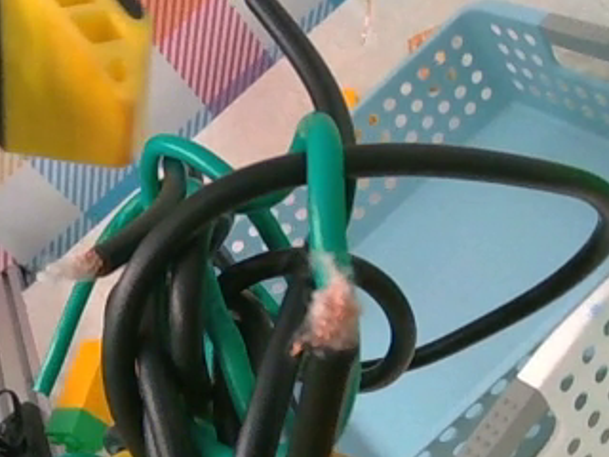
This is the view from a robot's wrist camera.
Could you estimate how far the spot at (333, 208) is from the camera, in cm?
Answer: 7.2cm
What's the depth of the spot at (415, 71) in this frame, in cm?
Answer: 48.6cm
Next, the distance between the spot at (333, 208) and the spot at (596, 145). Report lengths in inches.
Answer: 17.2in
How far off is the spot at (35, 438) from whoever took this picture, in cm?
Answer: 55.8cm
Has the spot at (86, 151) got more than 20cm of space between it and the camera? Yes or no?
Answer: No
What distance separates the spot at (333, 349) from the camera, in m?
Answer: 0.061m
